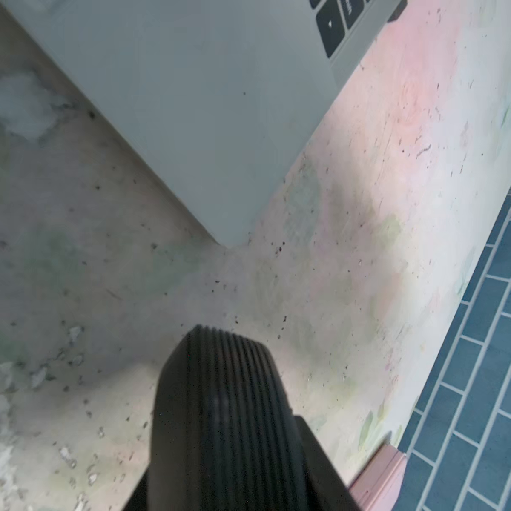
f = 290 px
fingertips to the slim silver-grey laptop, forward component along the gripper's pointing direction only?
0.054 m or so.

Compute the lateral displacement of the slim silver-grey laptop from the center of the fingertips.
From here, 0.007 m left.

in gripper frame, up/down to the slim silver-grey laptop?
Target offset 0.097 m up.

